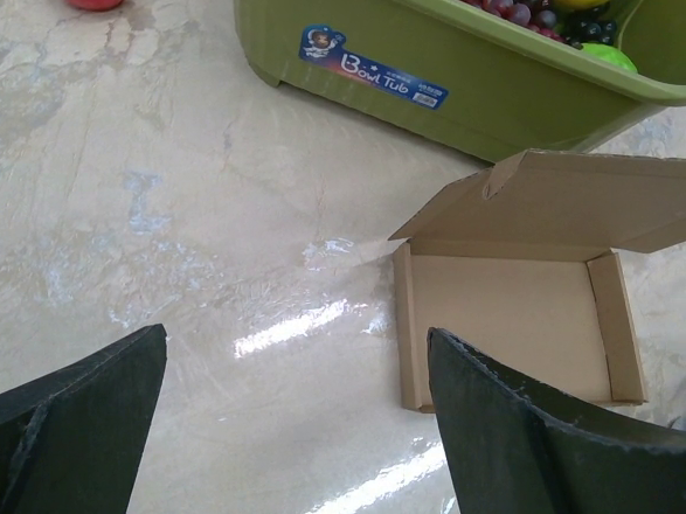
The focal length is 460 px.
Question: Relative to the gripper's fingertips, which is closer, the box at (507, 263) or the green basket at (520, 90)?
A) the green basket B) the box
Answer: A) the green basket

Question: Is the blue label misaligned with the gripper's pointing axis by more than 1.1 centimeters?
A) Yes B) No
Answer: A) Yes

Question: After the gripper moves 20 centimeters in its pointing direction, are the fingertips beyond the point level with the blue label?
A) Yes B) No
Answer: B) No

